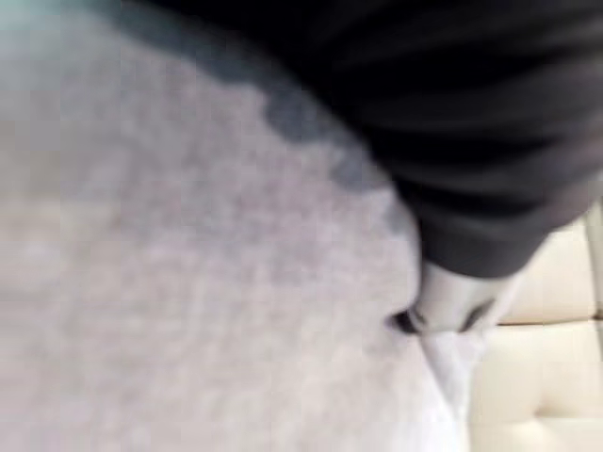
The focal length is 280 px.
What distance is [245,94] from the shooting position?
43 mm

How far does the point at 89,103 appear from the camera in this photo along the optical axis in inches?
1.31

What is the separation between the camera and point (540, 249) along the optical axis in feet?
0.240

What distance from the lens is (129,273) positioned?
0.036 meters

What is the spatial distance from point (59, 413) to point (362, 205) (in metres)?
0.050

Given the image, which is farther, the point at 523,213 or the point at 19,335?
the point at 523,213

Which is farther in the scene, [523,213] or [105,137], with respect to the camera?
[523,213]

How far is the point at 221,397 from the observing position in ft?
0.135

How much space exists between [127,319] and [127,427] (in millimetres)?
13

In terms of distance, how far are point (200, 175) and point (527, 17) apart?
1.68 inches

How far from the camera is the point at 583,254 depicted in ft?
2.082

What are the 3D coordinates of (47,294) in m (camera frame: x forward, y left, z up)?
(0.031, 0.029, -0.007)

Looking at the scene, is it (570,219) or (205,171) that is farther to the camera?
(570,219)

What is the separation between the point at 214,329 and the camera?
1.66 inches

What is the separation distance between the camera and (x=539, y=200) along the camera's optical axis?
59 mm

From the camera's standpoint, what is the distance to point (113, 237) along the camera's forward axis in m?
0.036

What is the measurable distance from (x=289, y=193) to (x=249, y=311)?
0.020m

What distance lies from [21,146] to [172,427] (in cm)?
3.8

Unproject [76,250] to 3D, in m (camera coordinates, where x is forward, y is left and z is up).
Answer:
(0.034, 0.027, -0.002)

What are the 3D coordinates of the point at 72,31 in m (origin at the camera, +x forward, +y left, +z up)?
(0.034, 0.028, 0.024)

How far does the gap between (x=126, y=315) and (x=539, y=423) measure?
86.6cm
